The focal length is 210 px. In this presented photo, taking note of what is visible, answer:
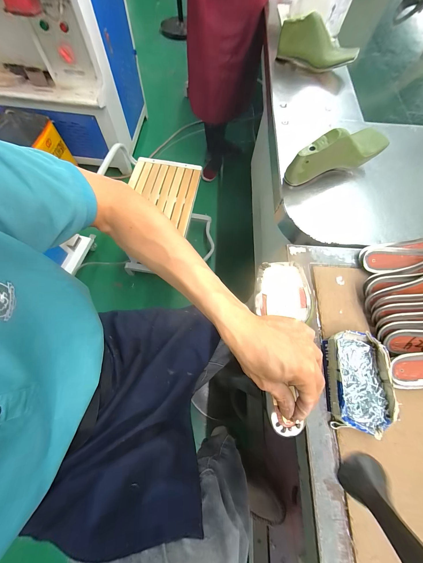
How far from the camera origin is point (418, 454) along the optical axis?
0.291m

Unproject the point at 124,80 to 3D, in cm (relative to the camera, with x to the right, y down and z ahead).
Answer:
(-52.1, -120.6, 128.4)

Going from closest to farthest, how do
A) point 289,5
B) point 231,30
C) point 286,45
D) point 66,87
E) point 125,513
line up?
point 125,513
point 286,45
point 289,5
point 231,30
point 66,87

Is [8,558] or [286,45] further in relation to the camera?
[8,558]

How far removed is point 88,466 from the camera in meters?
0.312

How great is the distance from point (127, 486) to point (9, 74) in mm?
1761

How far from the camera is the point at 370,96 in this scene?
1295 mm

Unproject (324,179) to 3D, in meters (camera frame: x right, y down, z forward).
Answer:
(0.265, -0.239, 0.503)

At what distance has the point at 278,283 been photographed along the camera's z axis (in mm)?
309

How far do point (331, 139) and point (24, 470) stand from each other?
2.209 ft

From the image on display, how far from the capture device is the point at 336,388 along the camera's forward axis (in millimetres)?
301

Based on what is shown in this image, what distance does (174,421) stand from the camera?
0.402 meters

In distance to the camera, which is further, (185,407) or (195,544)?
(185,407)

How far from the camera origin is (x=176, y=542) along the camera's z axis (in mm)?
249

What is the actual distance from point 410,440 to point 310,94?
3.074ft

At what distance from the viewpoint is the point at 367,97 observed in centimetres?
131.2

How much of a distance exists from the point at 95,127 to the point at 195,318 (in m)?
1.272

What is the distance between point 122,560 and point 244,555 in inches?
6.61

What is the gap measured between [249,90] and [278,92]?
16.36 inches

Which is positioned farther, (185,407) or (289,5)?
(289,5)

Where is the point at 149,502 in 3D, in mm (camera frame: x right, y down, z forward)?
(-81, 291, 282)

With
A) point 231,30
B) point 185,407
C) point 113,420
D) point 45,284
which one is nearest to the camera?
point 45,284

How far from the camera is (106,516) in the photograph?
27.7 centimetres
